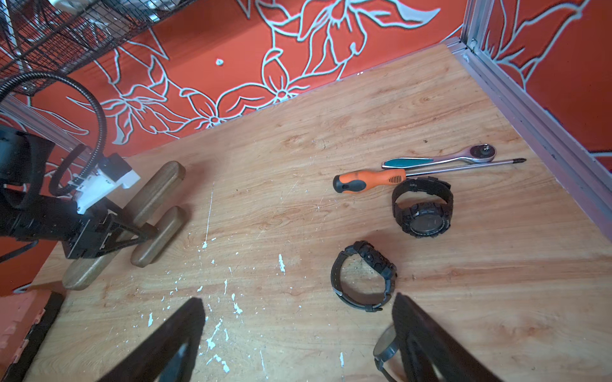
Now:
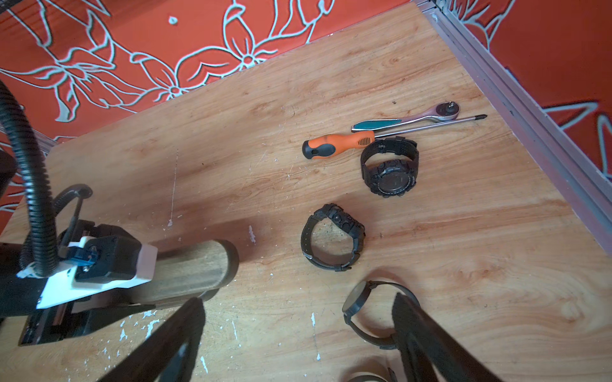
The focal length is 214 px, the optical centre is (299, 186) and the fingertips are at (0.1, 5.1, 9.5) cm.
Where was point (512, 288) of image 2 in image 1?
[563, 351]
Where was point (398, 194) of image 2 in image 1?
[431, 235]
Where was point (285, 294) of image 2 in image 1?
[313, 329]
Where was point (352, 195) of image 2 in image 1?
[383, 232]
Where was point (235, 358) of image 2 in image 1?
out of view
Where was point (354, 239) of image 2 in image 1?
[386, 280]
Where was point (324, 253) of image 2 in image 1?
[353, 290]
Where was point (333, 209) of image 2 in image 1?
[365, 247]
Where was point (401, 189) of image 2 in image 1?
[434, 231]
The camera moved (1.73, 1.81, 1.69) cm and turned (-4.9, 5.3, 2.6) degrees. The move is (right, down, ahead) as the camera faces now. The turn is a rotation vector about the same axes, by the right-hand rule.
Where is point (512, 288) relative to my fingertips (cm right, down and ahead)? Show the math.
In image 1: (563, 351)
Lens distortion: small, but non-square pixels can throw off triangulation
Depth by eye ≈ 21.3 cm
Right of the camera ≈ 21.2 cm
Down from the camera ≈ 9.5 cm
From the fingertips = (right, down, depth) - fingertips = (21.2, 9.5, 21.3) - (0.1, 5.1, 9.5) = (21.1, 4.4, 11.8) cm
Would closing now pinch that exact spot? no
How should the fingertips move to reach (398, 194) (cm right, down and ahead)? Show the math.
In image 1: (431, 235)
Lens distortion: small, but non-square pixels can throw off triangulation
Depth by eye ≈ 27.8 cm
Right of the camera = (x - centre x) × depth / focal length = (398 - 299) × 27.8 / 214 = 12.9 cm
Down from the camera = (y - centre y) × depth / focal length = (194 - 186) × 27.8 / 214 = 1.0 cm
From the fingertips = (right, down, depth) - fingertips = (12.9, 1.0, 27.8) - (0.1, 5.1, 9.5) = (12.8, -4.1, 18.3) cm
Would closing now pinch that exact spot? no
